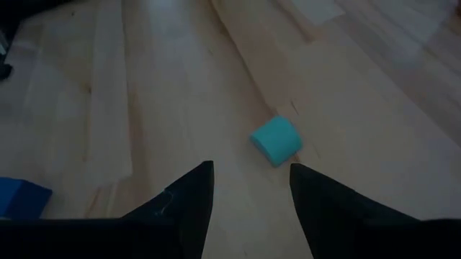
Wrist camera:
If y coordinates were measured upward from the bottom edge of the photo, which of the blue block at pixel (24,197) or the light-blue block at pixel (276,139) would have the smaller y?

the blue block

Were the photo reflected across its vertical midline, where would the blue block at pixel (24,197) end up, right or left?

right

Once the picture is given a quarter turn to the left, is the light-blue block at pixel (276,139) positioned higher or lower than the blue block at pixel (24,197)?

higher

